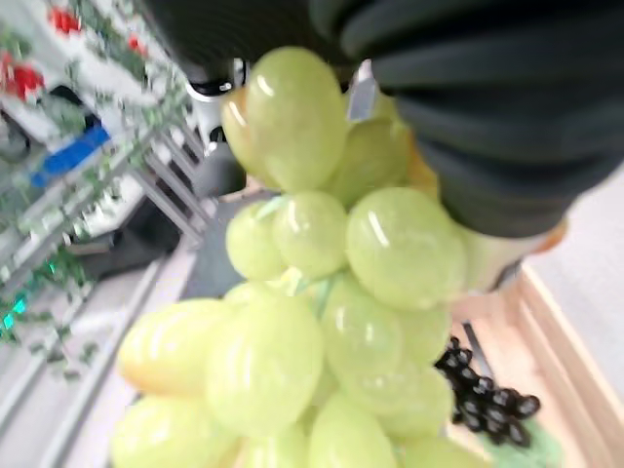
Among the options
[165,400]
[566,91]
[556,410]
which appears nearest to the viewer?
[566,91]

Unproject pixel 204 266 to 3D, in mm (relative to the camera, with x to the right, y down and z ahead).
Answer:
(-270, 35, 720)

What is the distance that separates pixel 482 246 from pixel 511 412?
33.2cm

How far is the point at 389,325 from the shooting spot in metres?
0.07

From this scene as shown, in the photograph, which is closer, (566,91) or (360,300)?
(566,91)

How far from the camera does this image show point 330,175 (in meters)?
0.09

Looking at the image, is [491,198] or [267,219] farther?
[267,219]

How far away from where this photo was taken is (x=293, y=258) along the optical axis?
8.0 centimetres

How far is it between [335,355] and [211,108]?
96mm

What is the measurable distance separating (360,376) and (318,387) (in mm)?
12

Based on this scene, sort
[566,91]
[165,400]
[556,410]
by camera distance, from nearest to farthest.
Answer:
[566,91] → [165,400] → [556,410]

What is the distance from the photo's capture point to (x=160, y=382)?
0.233ft

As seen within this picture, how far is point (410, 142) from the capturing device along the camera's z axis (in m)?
0.09

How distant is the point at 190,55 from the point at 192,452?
0.342 ft

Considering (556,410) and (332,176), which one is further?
(556,410)

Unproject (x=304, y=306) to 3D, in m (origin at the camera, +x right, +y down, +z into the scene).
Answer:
(-0.004, 0.014, 0.076)

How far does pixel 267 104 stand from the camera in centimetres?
7.3

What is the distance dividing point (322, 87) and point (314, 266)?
0.04 metres

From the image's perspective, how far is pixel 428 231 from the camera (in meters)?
0.07

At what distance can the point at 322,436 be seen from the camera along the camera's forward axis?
0.243 ft

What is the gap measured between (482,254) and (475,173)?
23 millimetres

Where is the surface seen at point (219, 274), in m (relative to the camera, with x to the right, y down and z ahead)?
(-0.219, 0.051, 0.677)

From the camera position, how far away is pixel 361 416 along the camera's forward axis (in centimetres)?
7.8
